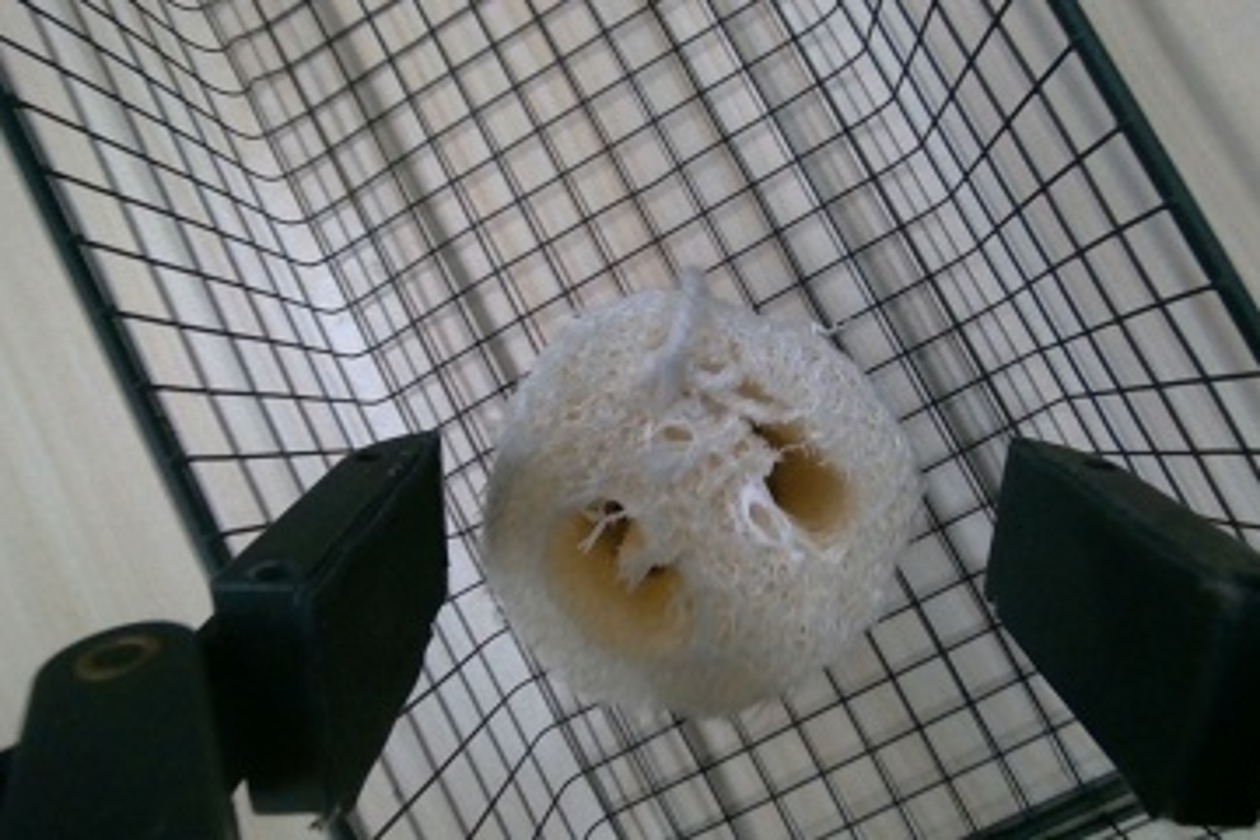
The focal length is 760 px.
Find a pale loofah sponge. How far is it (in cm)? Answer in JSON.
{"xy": [701, 498], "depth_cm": 10.3}
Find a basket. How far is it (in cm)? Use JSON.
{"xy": [351, 183], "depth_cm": 19.7}
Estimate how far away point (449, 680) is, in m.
0.193
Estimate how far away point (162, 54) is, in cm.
18.9
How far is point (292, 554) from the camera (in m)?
0.069
